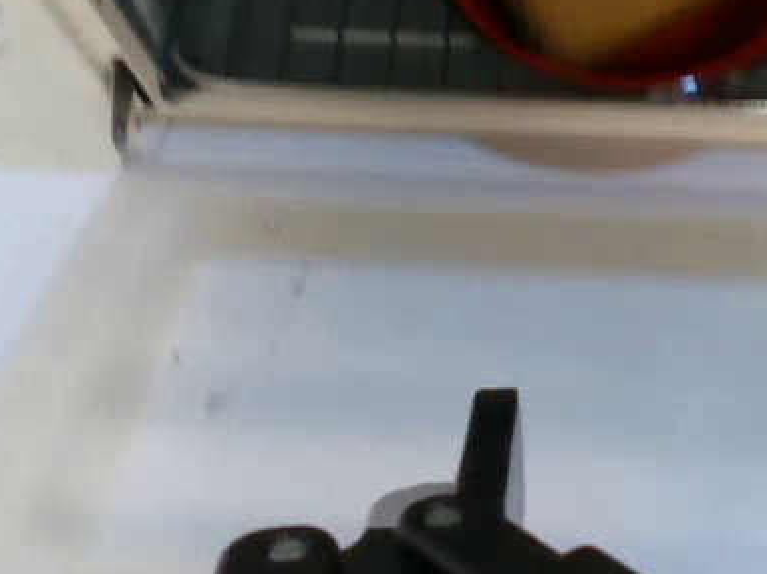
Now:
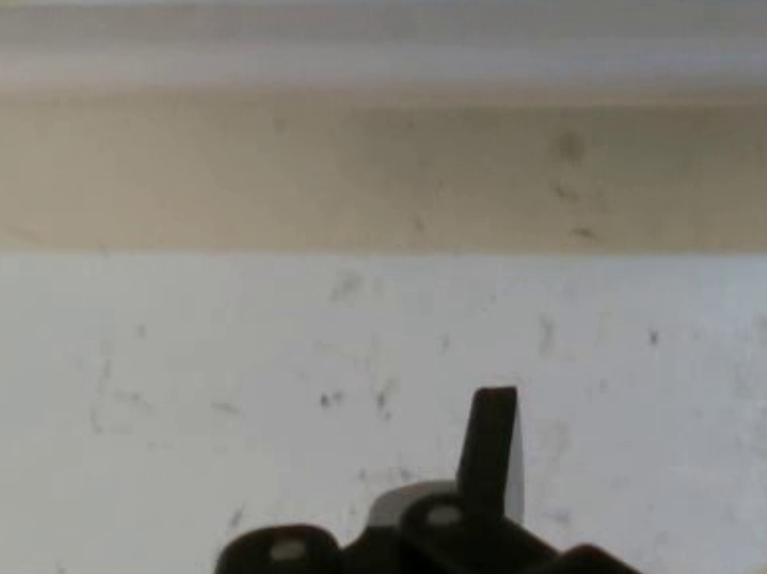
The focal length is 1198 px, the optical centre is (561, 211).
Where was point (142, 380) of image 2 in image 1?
out of view
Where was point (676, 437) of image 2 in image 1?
out of view
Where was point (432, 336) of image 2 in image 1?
out of view
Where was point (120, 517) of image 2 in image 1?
out of view
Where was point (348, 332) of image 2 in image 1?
out of view
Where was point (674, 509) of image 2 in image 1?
out of view
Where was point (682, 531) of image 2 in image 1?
out of view
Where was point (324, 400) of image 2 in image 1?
out of view
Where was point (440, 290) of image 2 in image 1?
out of view
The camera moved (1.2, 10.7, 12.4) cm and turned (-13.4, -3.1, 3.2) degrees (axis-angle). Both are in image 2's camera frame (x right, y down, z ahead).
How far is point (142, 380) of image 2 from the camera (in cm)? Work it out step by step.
In image 1: out of view, so can't triangulate
Estimated depth ≈ 36.6 cm
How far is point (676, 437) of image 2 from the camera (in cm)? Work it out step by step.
In image 1: out of view, so can't triangulate
Estimated depth ≈ 34.5 cm
